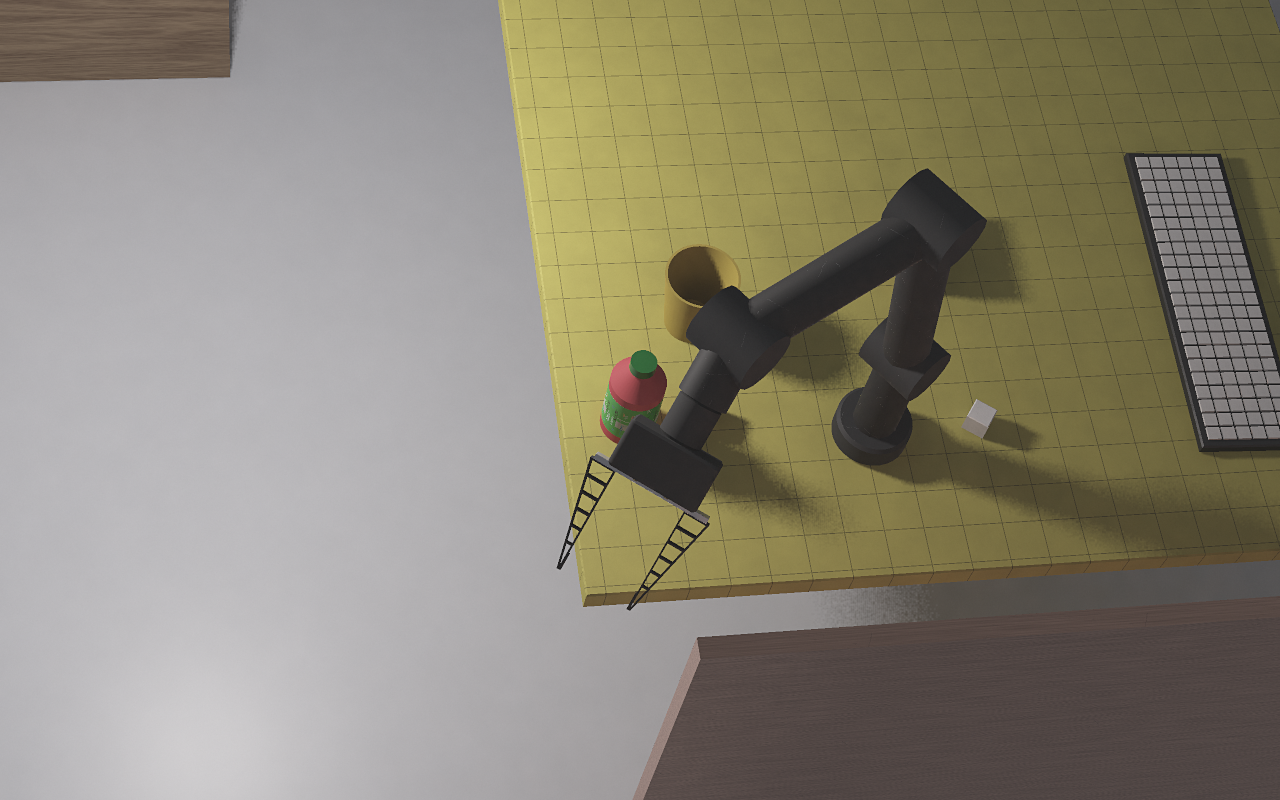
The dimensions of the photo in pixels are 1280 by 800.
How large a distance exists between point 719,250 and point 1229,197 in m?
0.715

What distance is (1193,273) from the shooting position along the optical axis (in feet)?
9.200

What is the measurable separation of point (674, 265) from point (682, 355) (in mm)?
109

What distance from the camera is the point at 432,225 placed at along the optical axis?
3.508m

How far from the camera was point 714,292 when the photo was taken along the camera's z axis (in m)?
2.661

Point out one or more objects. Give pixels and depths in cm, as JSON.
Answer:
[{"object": "bottle", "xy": [632, 393], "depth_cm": 249.2}, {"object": "cup", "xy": [694, 284], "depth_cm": 266.6}]

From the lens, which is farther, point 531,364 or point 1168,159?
point 531,364

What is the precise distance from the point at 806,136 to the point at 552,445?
72.2cm

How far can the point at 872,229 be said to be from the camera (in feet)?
7.065

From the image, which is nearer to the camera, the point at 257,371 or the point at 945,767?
the point at 945,767

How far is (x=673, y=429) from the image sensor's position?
216.5 centimetres

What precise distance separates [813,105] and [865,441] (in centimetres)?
51.3

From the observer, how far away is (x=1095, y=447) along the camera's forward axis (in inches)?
105.04

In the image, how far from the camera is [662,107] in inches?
111.58

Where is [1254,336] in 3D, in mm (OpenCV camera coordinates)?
(756, -78, 2768)

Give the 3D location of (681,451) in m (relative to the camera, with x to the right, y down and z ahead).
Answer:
(0.040, 0.049, 2.158)

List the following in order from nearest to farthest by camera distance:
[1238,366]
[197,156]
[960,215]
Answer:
[960,215], [1238,366], [197,156]

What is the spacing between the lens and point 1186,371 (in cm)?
272.6
